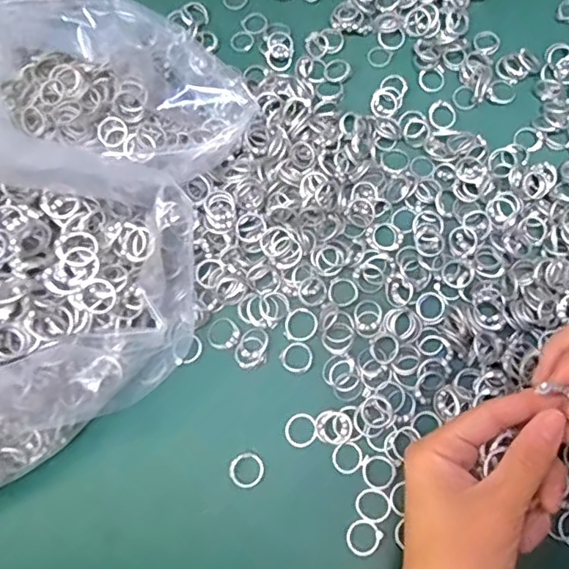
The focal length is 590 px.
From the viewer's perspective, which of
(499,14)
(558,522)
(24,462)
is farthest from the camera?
(499,14)

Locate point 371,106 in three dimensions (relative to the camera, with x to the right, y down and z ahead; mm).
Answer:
(67, -135, 434)

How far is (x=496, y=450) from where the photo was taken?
26.8 centimetres

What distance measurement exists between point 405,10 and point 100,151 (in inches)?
10.07

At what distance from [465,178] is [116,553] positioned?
0.329m

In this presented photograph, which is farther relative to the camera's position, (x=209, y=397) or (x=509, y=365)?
(x=209, y=397)

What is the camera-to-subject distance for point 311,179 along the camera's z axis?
0.418m

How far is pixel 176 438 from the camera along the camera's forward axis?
40.4 cm

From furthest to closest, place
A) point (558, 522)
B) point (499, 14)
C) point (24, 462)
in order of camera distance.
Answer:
point (499, 14) → point (24, 462) → point (558, 522)

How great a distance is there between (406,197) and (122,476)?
0.262 m

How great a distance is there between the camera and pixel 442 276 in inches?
15.30

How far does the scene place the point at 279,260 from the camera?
1.345ft

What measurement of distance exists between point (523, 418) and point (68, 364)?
0.262m

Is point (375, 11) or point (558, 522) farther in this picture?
point (375, 11)

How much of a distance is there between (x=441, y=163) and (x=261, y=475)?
24.3cm

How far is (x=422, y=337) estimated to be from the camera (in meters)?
0.382

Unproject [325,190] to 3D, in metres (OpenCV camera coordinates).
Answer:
(0.030, -0.067, 0.411)

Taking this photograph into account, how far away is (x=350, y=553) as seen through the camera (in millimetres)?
360

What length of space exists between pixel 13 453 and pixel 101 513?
65 mm

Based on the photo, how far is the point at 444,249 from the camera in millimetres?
397

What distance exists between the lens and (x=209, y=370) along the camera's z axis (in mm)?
408

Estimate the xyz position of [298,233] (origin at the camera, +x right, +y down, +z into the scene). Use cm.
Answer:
(1.2, -3.6, 41.2)

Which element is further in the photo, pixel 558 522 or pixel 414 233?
pixel 414 233
